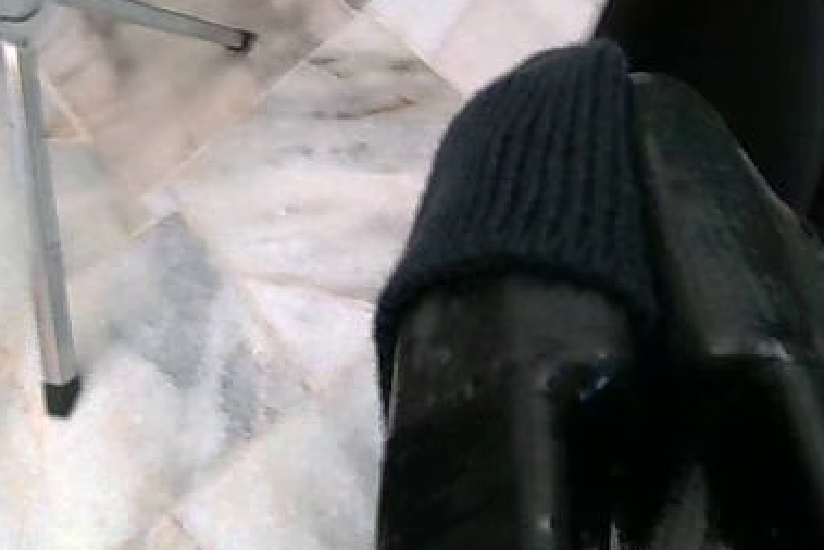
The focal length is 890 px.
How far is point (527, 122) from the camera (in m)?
0.072
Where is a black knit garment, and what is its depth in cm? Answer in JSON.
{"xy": [531, 192], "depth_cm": 6.5}
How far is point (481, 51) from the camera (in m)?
1.035
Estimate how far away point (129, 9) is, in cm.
87.0
